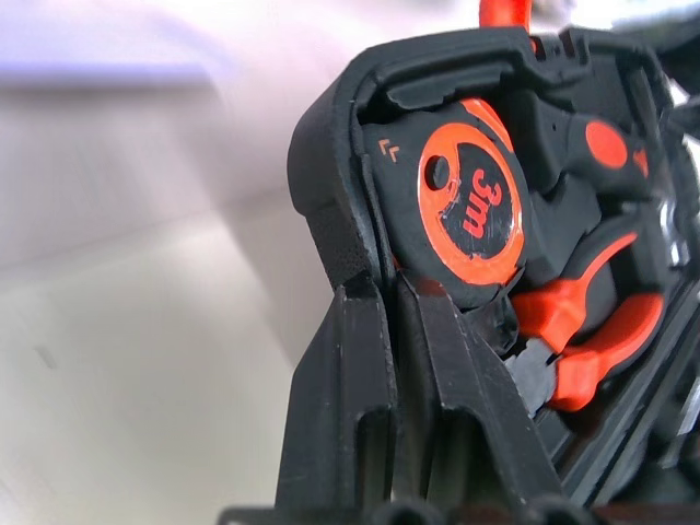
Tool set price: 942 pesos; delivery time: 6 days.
> how far is it the tape measure located at (x=470, y=208) to the surface at (x=676, y=171)
Roughly is fine. Write numbers in words.
Six inches.
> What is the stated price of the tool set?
The stated price of the tool set is 942 pesos.
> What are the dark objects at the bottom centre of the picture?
Gripper jaws
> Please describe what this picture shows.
The picture shows dark gripper jaws at the edge of an open black case that holds a tape measure and other tools with black and orange handles, against a pale, blurred background.
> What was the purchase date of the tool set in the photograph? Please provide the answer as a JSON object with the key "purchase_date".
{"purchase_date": "cannot be determined from the photo"}
> Guess how far the tape measure located at (x=470, y=208) is from the lens. Roughly is fine. Write numbers in words.
Five inches.
